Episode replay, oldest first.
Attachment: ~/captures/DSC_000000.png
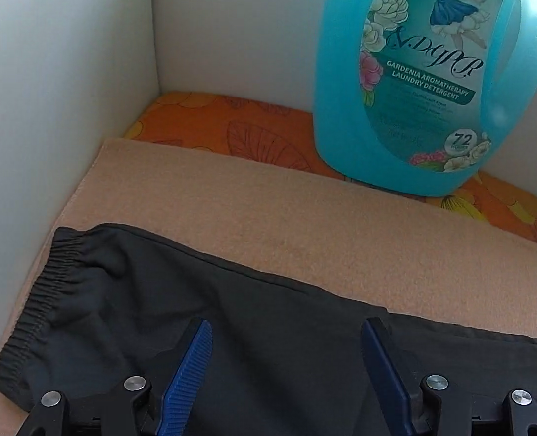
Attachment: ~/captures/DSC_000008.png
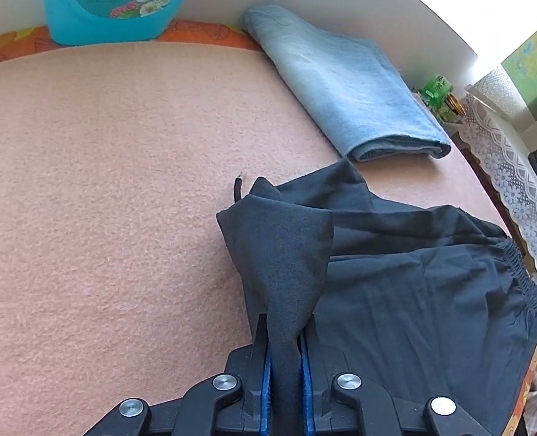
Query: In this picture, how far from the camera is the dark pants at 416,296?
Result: ~20.8 centimeters
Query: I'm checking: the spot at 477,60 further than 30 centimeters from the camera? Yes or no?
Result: Yes
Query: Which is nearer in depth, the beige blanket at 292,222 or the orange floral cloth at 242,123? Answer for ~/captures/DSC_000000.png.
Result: The beige blanket
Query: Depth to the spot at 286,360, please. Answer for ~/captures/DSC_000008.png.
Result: ~9.3 centimeters
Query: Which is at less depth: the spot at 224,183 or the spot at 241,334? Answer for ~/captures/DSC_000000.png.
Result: The spot at 241,334
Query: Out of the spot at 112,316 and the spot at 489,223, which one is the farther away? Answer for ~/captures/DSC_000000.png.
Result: The spot at 489,223
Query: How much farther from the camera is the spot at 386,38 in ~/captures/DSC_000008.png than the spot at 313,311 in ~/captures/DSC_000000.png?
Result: 34.4 centimeters
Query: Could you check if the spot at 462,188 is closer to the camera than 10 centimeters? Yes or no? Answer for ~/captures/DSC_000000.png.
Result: No
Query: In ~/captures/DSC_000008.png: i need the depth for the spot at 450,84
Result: ~61.0 centimeters
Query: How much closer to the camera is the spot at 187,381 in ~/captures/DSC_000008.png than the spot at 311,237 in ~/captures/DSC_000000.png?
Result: 5.5 centimeters
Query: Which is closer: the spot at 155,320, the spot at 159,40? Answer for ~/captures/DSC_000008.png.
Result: The spot at 155,320
